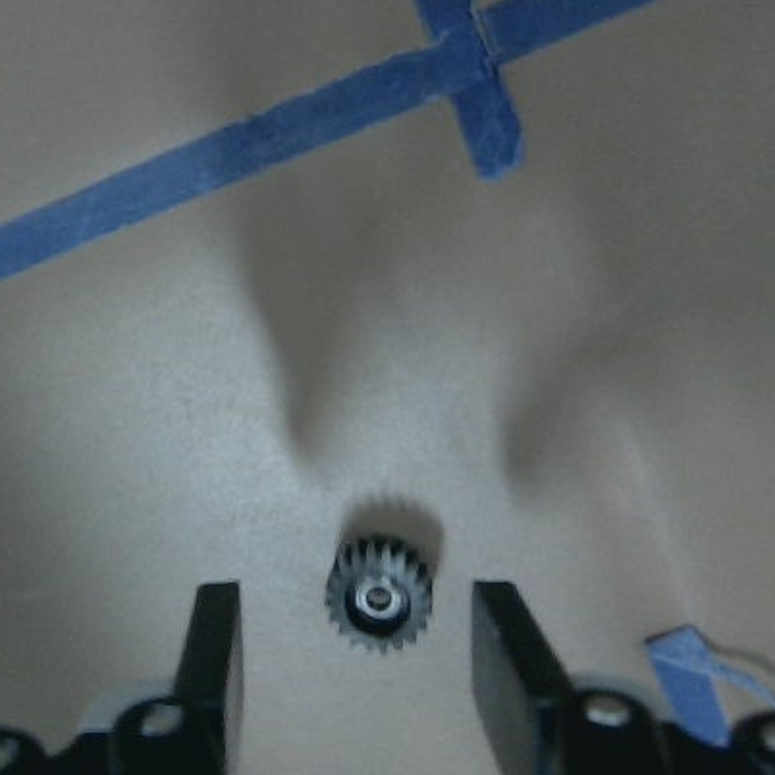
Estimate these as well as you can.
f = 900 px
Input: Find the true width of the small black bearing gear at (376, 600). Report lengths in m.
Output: Roughly 0.022 metres
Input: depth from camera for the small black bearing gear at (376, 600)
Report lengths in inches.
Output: Roughly 7.5 inches
